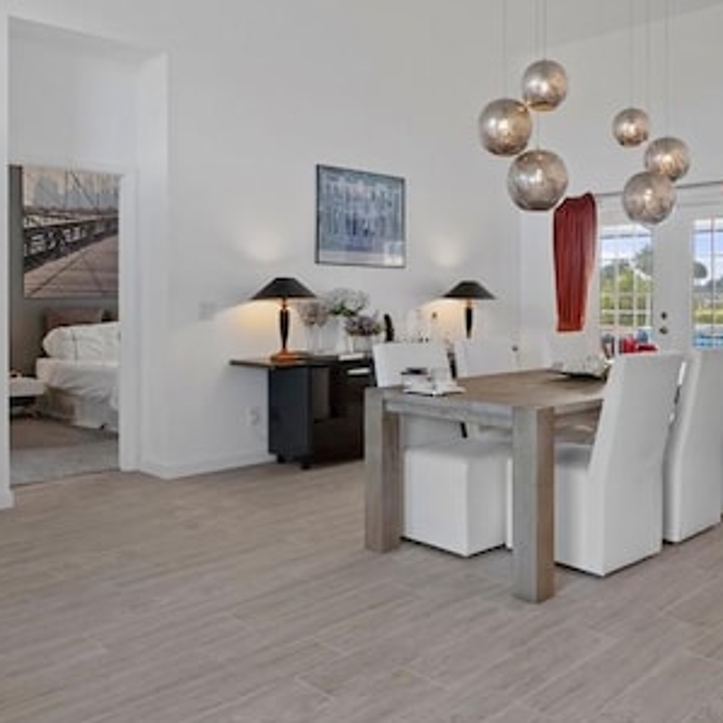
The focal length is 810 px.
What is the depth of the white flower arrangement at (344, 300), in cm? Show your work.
Opposite edges: (318, 300), (369, 303)
True size ≈ 39.8 cm
Size in the image = sqrt((369 - 318)^2 + (303 - 300)^2) = 51 px
Depth = focal length * true size / size in the image = 810 * 39.8 / 51 = 632.1 cm
